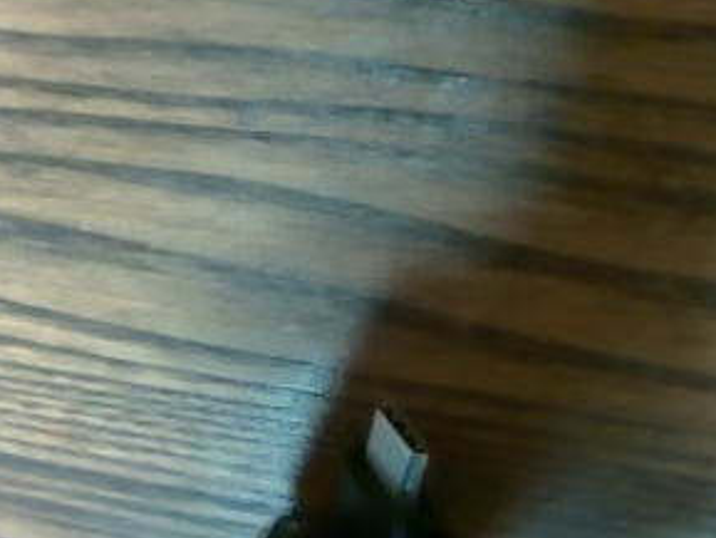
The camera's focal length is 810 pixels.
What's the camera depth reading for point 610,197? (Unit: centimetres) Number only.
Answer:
7.5
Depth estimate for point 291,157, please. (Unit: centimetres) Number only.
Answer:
8.1
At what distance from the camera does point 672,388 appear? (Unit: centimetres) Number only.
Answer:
8.1
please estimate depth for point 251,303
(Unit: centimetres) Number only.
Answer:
8.9
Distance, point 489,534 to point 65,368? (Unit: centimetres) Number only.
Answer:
5.5
